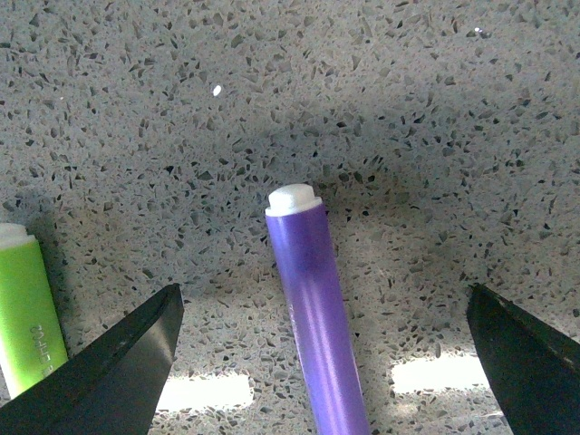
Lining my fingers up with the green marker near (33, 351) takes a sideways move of 8.1cm to the left.
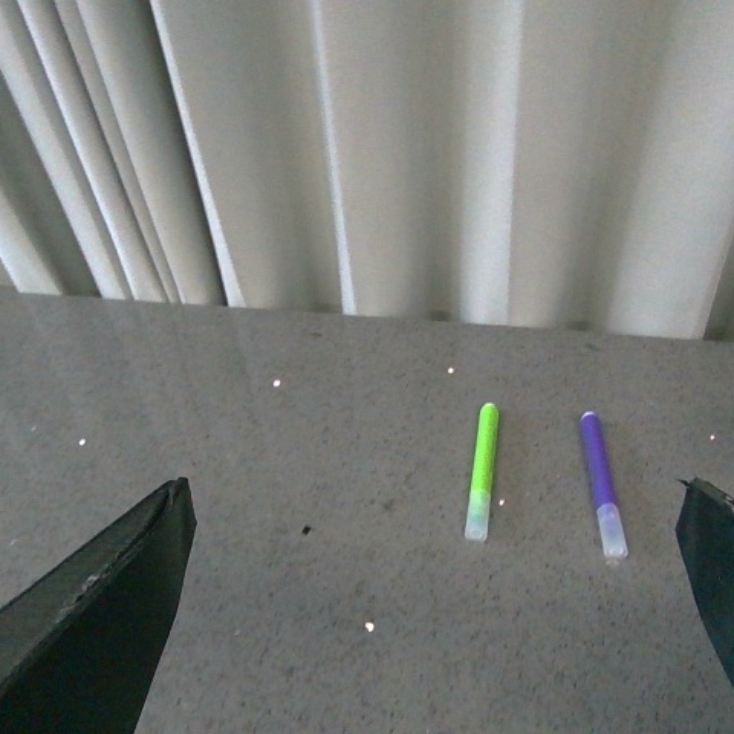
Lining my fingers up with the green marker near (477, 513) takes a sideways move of 6.6cm to the right.
